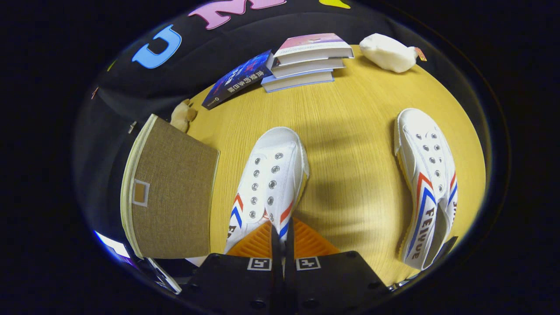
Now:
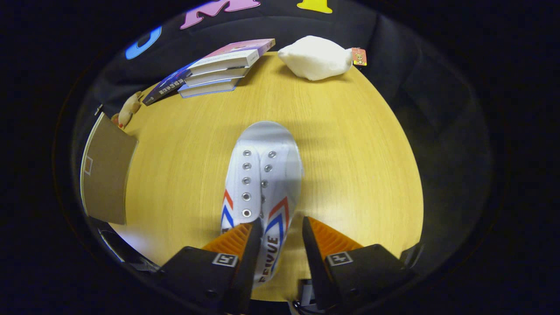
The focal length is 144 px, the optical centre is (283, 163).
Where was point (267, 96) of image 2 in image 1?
[376, 87]
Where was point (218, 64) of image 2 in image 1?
[313, 53]
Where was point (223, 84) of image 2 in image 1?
[321, 74]
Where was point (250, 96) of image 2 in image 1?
[359, 86]
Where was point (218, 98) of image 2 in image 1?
[324, 89]
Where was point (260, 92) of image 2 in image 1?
[366, 82]
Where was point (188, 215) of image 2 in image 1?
[349, 220]
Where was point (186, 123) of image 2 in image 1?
[297, 116]
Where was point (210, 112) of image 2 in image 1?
[325, 103]
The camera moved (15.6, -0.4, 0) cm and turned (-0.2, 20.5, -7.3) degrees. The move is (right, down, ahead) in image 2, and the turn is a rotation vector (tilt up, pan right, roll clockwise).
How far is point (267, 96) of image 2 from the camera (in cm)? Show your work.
Match in image 1: (376, 87)
Lens distortion: too large to triangulate
Estimated depth ~ 25.8 cm
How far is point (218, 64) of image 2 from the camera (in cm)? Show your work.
Match in image 1: (313, 53)
Lens distortion: too large to triangulate
Estimated depth ~ 20.4 cm
